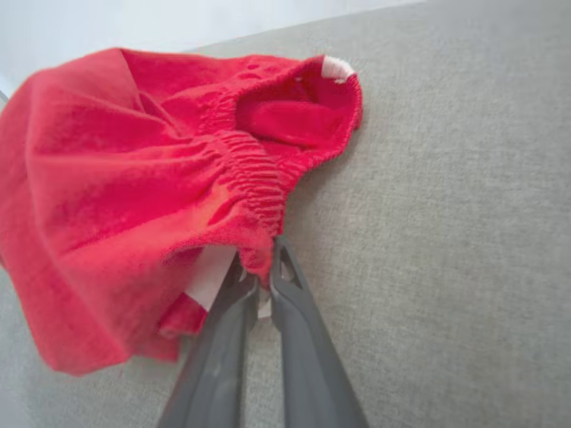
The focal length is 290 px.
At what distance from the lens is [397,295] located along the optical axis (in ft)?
0.410

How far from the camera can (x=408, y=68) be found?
9.08 inches

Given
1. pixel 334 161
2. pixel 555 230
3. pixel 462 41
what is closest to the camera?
pixel 555 230

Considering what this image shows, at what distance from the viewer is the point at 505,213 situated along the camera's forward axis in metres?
0.129

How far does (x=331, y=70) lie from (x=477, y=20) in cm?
15.9

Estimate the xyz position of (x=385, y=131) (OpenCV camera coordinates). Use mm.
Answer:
(63, -52, 191)

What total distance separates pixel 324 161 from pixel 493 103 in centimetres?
10.2

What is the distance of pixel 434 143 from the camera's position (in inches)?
6.68

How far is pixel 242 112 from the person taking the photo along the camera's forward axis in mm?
169

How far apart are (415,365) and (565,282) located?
0.204 feet

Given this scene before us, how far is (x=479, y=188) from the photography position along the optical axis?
0.141 m

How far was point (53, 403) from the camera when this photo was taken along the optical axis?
16.4 cm

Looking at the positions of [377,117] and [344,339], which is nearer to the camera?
[344,339]

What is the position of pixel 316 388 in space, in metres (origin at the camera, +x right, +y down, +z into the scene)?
(0.006, 0.034, 0.055)

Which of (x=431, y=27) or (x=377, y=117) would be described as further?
(x=431, y=27)

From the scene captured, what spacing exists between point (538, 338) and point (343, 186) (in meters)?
0.111

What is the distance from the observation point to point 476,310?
11.1 cm

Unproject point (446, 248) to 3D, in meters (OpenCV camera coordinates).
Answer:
(0.071, 0.015, 0.129)

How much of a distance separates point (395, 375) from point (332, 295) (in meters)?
0.041

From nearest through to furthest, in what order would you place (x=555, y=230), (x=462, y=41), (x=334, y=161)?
(x=555, y=230)
(x=334, y=161)
(x=462, y=41)

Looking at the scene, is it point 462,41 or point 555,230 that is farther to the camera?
point 462,41

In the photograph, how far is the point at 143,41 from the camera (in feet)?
2.081
